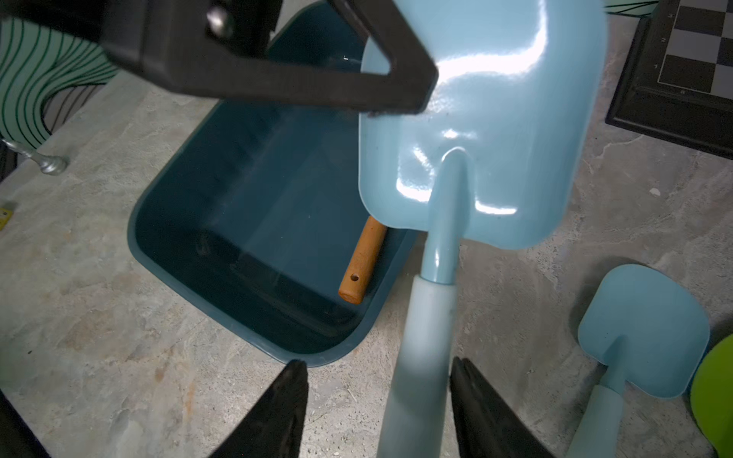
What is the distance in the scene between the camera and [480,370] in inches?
8.26

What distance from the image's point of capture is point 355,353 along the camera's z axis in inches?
8.91

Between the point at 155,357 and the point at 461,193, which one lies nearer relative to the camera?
the point at 461,193

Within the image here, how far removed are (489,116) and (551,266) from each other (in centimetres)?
19.8

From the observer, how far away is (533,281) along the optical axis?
230mm

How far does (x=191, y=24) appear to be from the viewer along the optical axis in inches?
2.37

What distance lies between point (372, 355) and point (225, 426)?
5.41 inches

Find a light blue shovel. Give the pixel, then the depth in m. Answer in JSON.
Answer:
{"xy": [476, 119], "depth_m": 0.093}

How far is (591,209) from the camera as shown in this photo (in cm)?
24.9

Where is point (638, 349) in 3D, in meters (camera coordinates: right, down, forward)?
(0.208, 0.089, 0.200)

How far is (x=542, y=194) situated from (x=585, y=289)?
0.611ft

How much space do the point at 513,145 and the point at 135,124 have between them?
52.1 centimetres

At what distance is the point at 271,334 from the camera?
0.599 feet

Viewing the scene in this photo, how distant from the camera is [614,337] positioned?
0.205 metres

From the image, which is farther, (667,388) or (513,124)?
(667,388)

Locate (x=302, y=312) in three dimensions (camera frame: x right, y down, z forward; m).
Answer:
(-0.065, 0.075, 0.243)

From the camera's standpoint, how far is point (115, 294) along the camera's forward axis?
285mm

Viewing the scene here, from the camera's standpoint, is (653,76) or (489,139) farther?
(653,76)
